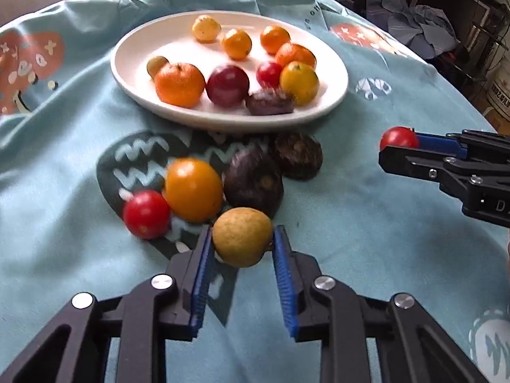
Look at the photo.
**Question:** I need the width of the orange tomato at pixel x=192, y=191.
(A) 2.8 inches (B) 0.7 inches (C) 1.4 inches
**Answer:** C

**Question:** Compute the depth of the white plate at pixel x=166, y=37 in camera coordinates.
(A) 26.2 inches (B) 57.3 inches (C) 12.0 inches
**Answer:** C

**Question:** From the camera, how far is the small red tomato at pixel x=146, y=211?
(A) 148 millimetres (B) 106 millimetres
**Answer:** A

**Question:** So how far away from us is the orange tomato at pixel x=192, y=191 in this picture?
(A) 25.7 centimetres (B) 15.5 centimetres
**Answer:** B

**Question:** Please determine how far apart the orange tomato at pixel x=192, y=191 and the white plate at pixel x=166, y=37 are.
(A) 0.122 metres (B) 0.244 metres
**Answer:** B

